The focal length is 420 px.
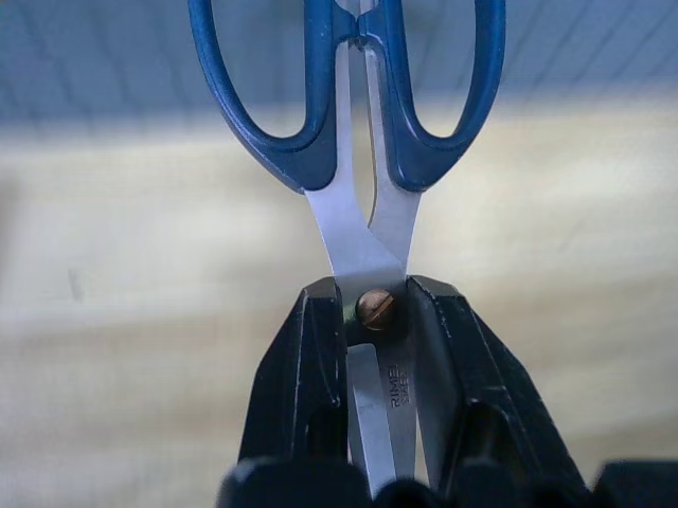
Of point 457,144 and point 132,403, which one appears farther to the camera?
point 132,403

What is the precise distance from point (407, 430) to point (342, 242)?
4.7 cm

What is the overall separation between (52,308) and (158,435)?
0.081 metres

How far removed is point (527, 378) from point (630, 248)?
223mm

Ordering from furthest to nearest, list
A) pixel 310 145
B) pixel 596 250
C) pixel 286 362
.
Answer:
pixel 596 250 > pixel 310 145 > pixel 286 362

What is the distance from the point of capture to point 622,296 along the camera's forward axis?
0.752 ft

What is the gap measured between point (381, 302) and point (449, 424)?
34 mm

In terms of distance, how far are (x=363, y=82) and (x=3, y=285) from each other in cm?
20.3

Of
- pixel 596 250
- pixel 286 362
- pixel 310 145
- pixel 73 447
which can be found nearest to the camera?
pixel 286 362

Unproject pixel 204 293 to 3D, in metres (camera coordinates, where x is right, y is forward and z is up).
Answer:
(-0.066, 0.207, -0.019)

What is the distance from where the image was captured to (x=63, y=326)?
0.195m

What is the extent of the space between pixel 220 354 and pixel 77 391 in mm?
65

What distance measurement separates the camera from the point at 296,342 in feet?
0.242

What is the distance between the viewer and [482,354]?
71 millimetres

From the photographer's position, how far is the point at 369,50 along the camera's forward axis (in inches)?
3.88

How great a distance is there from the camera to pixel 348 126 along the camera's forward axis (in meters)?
0.097

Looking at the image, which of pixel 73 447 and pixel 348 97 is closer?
pixel 348 97

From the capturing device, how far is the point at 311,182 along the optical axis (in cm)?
9.3

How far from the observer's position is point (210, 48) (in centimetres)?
9.2

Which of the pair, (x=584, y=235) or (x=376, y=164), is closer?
(x=376, y=164)

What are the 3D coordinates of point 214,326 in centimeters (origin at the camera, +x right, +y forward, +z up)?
(-6.0, 20.2, -3.4)

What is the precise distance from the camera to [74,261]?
20.7 centimetres

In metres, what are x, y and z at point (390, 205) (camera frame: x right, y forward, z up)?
(0.012, 0.097, 0.012)
